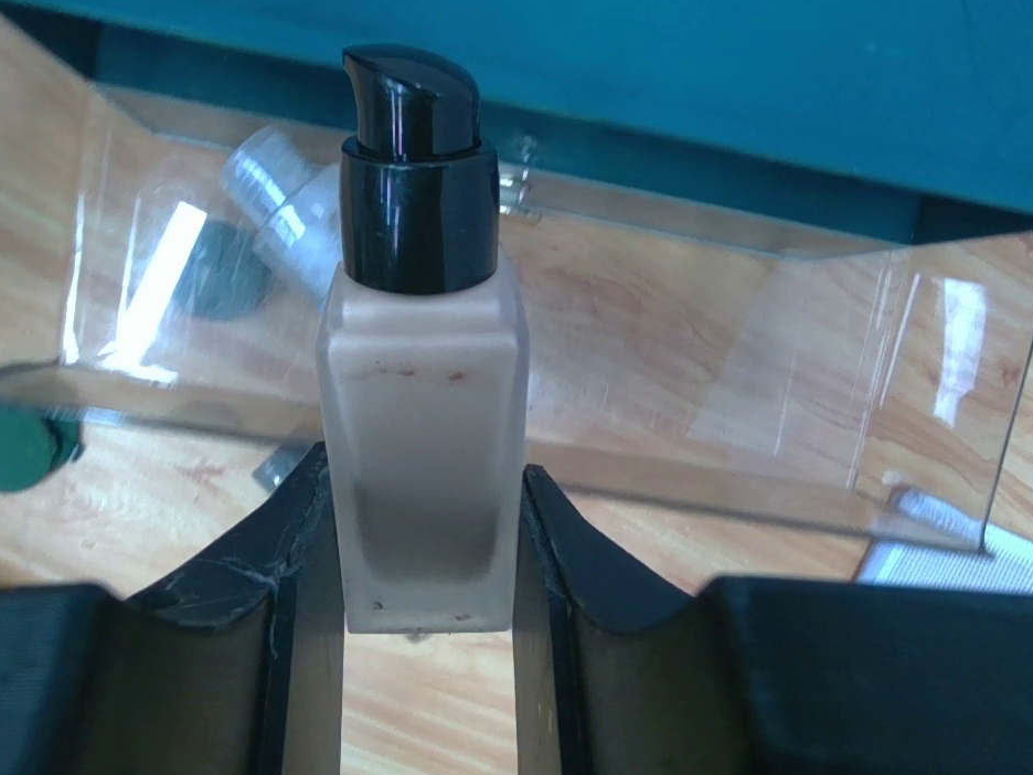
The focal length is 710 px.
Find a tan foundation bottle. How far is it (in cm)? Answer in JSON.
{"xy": [422, 340], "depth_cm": 10.1}
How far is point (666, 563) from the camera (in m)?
0.38
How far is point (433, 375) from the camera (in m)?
0.10
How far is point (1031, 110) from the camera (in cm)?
20.5
